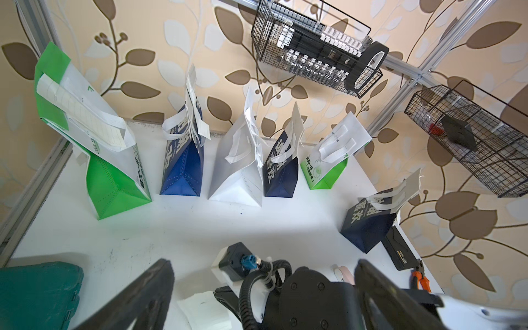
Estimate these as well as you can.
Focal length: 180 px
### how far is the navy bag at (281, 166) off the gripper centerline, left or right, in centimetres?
Right 5.3 centimetres

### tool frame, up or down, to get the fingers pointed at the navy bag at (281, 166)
Down

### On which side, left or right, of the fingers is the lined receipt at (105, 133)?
Left

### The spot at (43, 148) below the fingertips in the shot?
No

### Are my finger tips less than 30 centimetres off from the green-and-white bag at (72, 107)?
No

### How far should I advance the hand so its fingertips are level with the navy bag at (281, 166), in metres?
0.411 metres

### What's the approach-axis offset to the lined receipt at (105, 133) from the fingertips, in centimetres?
28.5 centimetres

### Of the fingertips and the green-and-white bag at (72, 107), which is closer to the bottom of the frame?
The fingertips

